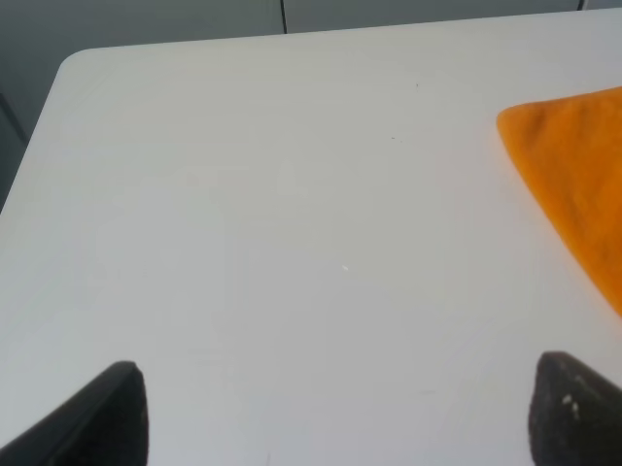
side offset from the gripper to the towel at 574,184 (mm) = right: 203
forward distance from fingertips along the approach axis to the towel at 574,184 (mm) = 344
